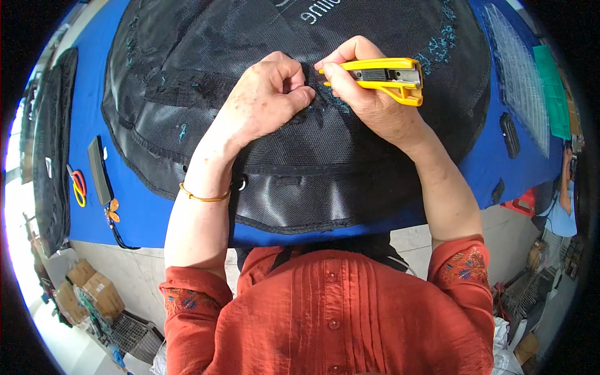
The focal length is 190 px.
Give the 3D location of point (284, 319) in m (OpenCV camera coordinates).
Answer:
(-0.014, 0.130, 0.169)

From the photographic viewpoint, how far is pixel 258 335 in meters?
0.156

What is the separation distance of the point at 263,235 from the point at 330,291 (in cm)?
13.5

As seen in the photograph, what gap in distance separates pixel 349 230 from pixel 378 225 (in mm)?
48

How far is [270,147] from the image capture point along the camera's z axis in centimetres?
24.7

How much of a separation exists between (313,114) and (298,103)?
4.4 centimetres

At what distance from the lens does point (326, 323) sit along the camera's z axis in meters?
0.176

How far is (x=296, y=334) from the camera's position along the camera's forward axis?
0.518ft

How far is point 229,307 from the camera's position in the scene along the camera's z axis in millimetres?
183

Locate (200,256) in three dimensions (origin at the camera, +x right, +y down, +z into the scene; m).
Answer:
(-0.133, 0.085, 0.230)

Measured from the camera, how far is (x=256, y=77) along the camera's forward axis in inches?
6.20

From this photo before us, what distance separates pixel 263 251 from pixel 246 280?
73mm

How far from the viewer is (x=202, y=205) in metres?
0.205

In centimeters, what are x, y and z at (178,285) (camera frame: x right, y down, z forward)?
(-15.9, 12.1, 19.9)

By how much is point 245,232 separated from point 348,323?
0.201 meters

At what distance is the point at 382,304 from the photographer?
0.575 feet

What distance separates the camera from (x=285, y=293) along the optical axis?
197 millimetres
